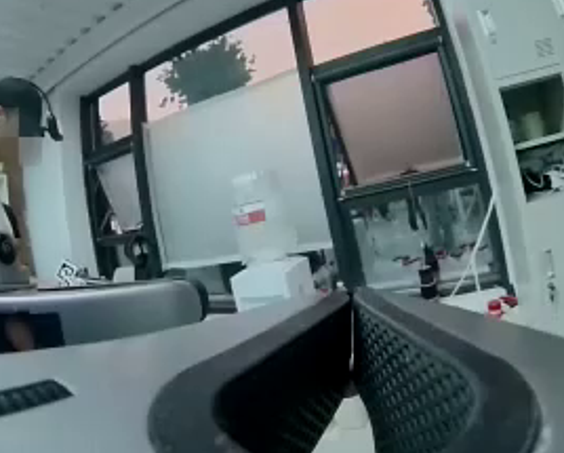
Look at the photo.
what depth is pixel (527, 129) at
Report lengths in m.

0.903 m

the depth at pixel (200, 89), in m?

2.365 m

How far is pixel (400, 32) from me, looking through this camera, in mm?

1615 mm

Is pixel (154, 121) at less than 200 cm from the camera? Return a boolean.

false

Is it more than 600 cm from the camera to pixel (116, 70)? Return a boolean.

false

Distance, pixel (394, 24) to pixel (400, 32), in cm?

7.5 cm

